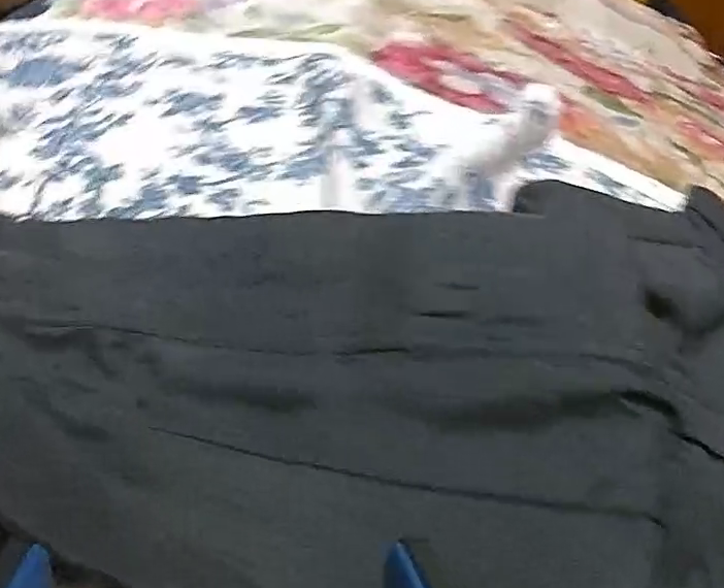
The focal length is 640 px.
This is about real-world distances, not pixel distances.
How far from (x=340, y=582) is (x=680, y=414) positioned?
0.500ft

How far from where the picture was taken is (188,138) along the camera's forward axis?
0.29 meters

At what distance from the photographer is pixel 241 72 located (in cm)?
38.2

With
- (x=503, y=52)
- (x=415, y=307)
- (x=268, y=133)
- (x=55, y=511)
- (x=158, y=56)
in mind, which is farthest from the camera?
(x=503, y=52)

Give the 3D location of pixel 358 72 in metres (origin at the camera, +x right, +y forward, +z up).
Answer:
(0.003, 0.403, 0.144)

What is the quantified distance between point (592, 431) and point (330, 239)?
11.2 centimetres

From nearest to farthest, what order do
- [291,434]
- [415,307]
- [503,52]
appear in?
[291,434] < [415,307] < [503,52]

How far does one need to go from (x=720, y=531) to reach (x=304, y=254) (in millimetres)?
178

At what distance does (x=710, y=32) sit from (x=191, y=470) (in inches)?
71.79

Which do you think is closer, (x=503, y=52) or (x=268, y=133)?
(x=268, y=133)

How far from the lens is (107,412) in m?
0.15

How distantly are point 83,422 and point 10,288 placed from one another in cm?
6.1

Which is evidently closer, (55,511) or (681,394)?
(55,511)

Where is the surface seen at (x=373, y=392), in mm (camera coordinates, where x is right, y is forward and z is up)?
(4, 180, -28)

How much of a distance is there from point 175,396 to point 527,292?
0.13m

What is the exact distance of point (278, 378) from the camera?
0.17 metres

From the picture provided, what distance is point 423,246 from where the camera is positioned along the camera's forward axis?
234mm

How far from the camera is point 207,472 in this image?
0.468ft

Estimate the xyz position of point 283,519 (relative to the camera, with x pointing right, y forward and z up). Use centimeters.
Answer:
(-1.7, 13.9, -5.1)

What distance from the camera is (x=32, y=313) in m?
0.17

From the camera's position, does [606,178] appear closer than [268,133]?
No

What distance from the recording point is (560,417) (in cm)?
19.0

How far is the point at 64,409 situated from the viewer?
5.53 inches
